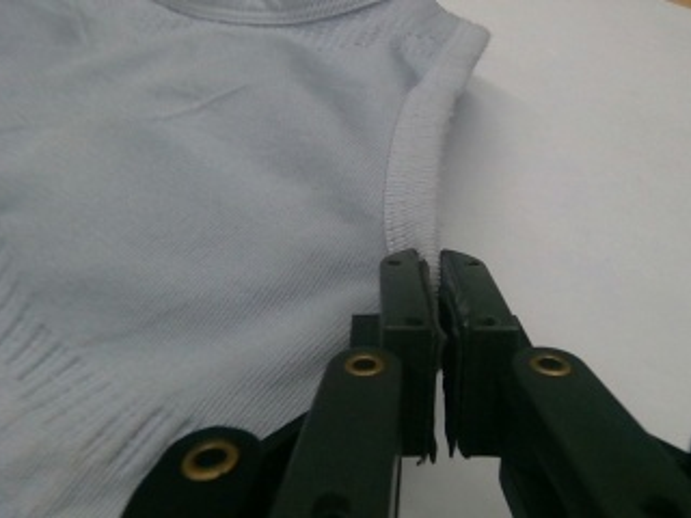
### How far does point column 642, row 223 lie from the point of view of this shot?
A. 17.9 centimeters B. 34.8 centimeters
A

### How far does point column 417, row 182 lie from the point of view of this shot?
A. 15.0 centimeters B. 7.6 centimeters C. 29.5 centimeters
A

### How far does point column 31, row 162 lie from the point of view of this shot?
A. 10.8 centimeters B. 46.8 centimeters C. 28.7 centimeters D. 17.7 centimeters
D

